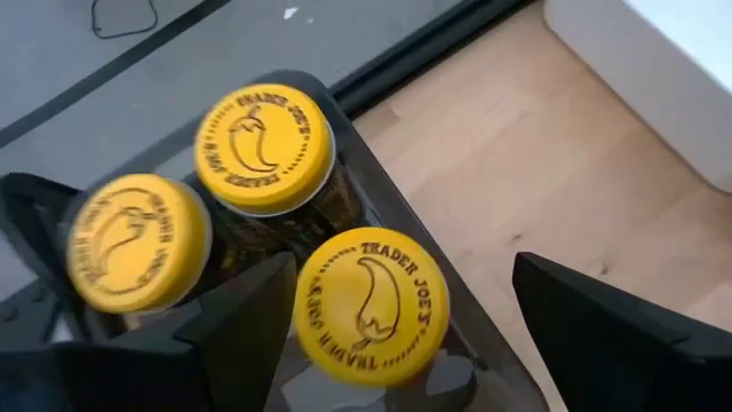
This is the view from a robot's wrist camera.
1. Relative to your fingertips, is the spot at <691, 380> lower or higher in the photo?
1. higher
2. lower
2
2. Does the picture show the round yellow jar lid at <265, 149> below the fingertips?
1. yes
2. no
2
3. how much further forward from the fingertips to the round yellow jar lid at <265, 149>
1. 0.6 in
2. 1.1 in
2
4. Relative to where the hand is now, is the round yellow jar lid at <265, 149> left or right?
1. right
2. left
2
